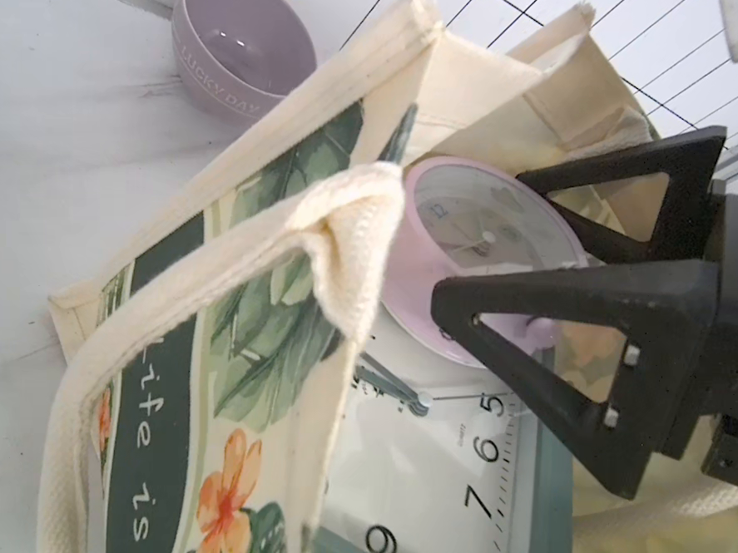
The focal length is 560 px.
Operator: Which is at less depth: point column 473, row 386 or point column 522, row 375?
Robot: point column 522, row 375
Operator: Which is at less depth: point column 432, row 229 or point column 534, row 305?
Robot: point column 534, row 305
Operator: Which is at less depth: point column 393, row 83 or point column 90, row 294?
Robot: point column 393, row 83
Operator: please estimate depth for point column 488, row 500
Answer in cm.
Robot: 19.7 cm
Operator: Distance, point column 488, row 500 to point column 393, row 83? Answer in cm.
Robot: 14.3 cm
